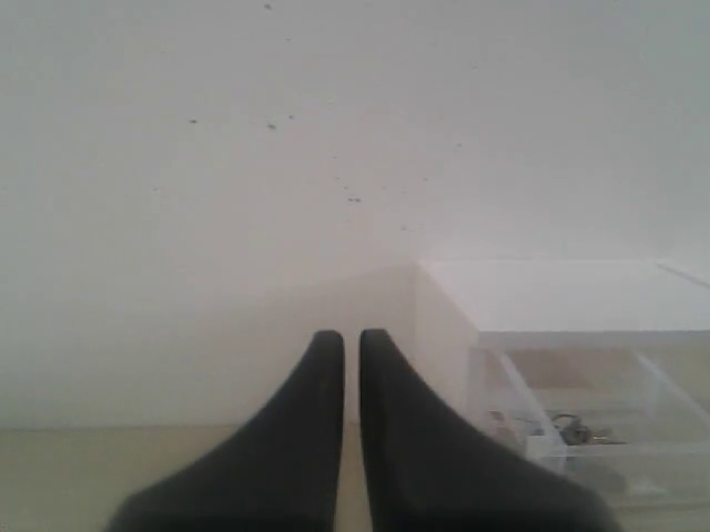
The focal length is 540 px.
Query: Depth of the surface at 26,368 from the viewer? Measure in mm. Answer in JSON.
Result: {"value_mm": 704}
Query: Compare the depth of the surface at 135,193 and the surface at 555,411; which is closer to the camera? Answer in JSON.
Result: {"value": "surface at 555,411"}
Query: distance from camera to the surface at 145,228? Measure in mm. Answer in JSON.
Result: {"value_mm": 676}
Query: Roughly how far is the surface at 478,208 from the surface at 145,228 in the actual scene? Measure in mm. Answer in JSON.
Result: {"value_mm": 419}
